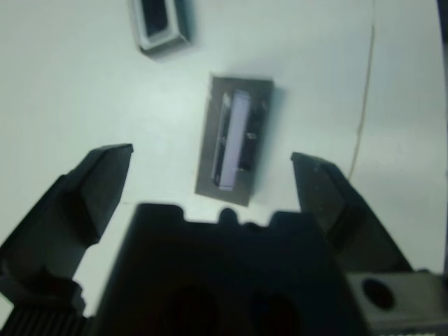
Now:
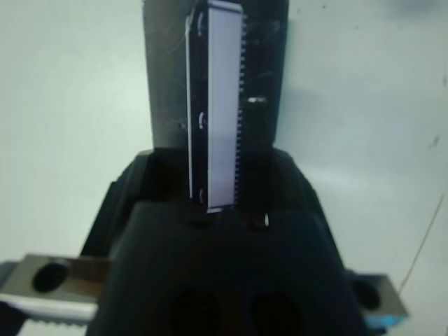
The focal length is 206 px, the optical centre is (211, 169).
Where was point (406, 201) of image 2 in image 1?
[332, 37]
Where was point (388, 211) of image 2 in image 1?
[316, 54]
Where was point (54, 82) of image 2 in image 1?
[43, 62]
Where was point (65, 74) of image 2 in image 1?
[48, 53]
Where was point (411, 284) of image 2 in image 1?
[372, 126]
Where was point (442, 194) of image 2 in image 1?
[372, 13]
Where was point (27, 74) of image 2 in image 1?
[28, 65]
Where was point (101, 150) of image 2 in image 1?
[81, 99]
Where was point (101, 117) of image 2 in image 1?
[74, 74]
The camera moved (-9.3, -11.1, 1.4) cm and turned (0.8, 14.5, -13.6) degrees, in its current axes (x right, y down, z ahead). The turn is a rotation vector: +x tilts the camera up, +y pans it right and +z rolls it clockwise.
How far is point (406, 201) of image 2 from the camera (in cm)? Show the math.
Match in image 1: (332, 37)
Lens distortion: small
Corrected for the turn = (332, 37) rotated by (-0.8, -14.5, 13.6) degrees = (292, 78)
Shift in y = 78 − 201 = -123 px
Pixels from centre = 78 − 169 = -91 px
Depth = (focal length × move down − pixels from centre × move ahead) / shift = (206 × (-11.1) − (-91) × 1.4) / (-123) = (-2286.6 − (-127.4)) / (-123) = -2159.2 / (-123) = 17.6 cm
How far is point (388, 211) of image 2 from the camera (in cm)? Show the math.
Match in image 1: (316, 54)
Lens distortion: small
Corrected for the turn = (316, 54) rotated by (-0.8, -14.5, 13.6) degrees = (277, 88)
Shift in y = 88 − 211 = -123 px
Pixels from centre = 88 − 169 = -81 px
Depth = (focal length × move down − pixels from centre × move ahead) / shift = (206 × (-11.1) − (-81) × 1.4) / (-123) = (-2286.6 − (-113.4)) / (-123) = -2173.2 / (-123) = 17.7 cm
